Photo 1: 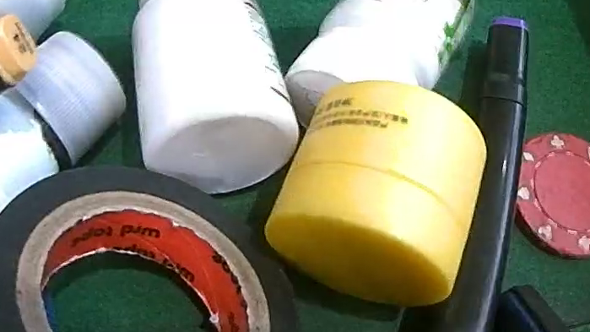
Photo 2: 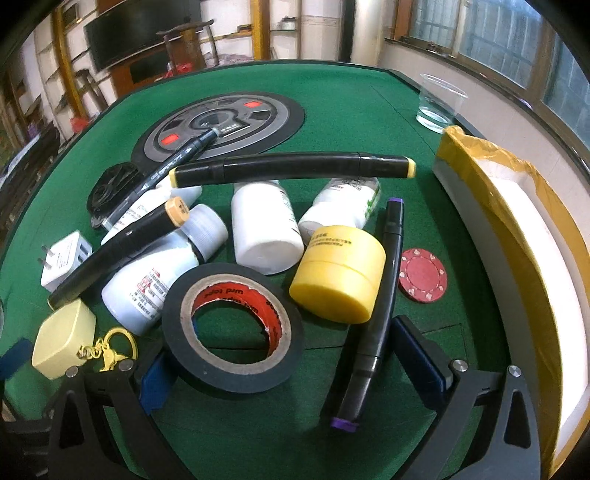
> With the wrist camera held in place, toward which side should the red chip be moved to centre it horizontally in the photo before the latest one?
left
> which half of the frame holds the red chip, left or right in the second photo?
right
